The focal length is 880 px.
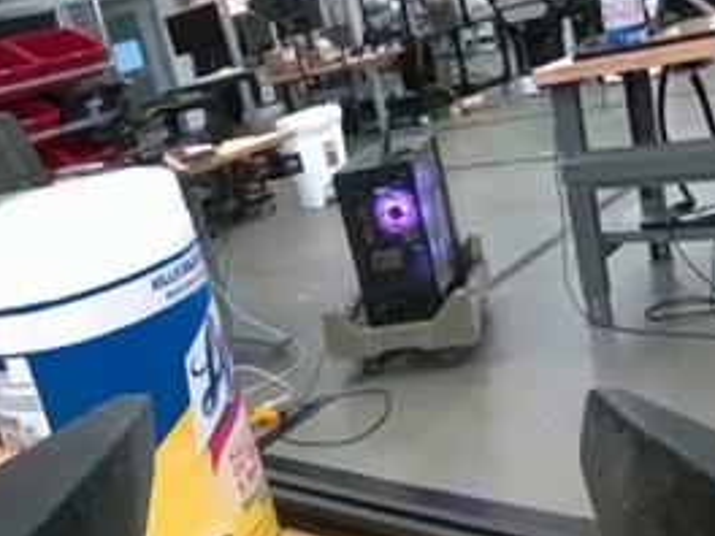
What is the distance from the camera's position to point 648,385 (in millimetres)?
2345

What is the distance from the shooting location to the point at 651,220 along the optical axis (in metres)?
2.80

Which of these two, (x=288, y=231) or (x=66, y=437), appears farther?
(x=288, y=231)

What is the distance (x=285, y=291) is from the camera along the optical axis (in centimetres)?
365.7

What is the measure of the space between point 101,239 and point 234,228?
4.26 m

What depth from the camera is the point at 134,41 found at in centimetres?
456.1

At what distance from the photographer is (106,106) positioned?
387.2cm

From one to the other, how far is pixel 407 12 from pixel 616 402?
5003 millimetres

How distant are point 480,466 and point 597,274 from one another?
2.793 ft

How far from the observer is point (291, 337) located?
317.1 cm

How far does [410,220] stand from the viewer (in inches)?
105.53

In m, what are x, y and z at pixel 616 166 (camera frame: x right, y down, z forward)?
(0.701, -0.279, 2.485)

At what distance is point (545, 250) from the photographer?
3506mm

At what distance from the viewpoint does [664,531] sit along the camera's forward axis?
9.0cm

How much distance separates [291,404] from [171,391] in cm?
231.1

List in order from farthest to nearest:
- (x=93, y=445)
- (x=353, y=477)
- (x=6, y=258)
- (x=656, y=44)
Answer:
(x=656, y=44), (x=353, y=477), (x=6, y=258), (x=93, y=445)

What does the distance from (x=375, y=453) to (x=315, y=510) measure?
181.0cm

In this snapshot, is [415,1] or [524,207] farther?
[415,1]

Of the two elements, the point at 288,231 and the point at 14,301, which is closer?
the point at 14,301

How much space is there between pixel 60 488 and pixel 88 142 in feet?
12.67

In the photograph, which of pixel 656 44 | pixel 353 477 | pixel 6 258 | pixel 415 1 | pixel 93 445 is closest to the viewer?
pixel 93 445

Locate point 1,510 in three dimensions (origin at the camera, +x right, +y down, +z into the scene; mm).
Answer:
(-30, 20, 70)

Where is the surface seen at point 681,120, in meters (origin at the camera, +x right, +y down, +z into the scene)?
(1.071, -0.493, 3.042)
